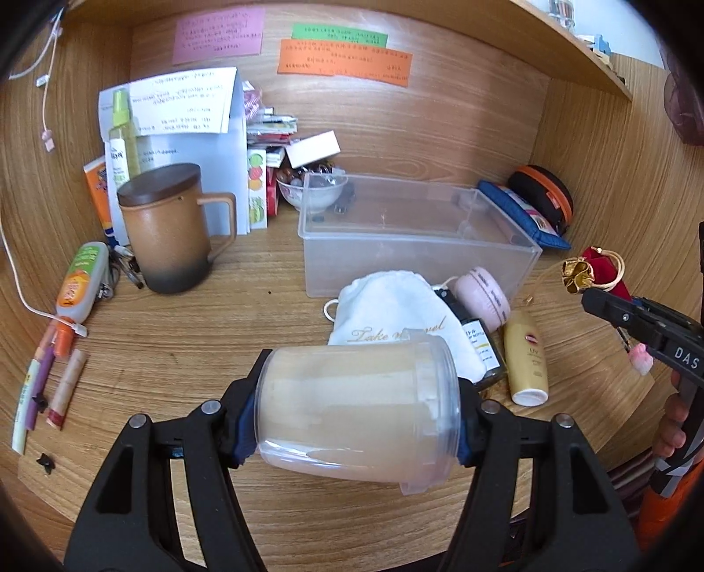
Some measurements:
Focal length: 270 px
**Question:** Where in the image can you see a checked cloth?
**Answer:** not in this picture

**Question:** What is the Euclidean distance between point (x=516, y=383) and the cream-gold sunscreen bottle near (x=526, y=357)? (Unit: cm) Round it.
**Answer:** 3

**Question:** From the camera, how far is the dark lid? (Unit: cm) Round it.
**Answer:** 18

